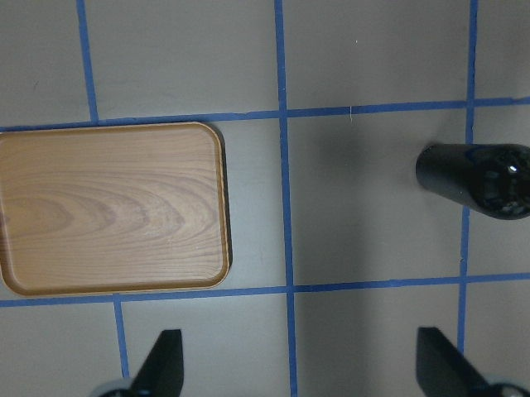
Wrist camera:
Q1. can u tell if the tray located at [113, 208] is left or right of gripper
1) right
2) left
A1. 2) left

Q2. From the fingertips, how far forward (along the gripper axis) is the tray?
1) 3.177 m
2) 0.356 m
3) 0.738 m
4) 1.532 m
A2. 2) 0.356 m

